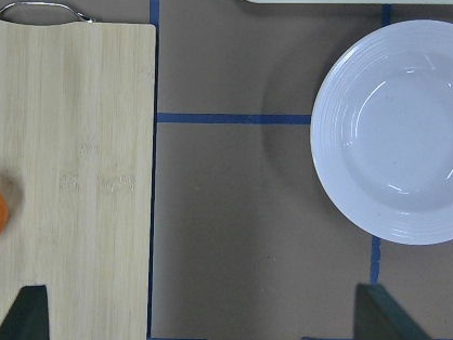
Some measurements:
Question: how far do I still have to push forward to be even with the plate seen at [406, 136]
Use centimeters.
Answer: 36.6 centimeters.

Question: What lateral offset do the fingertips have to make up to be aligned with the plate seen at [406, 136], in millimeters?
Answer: 244 millimeters right.

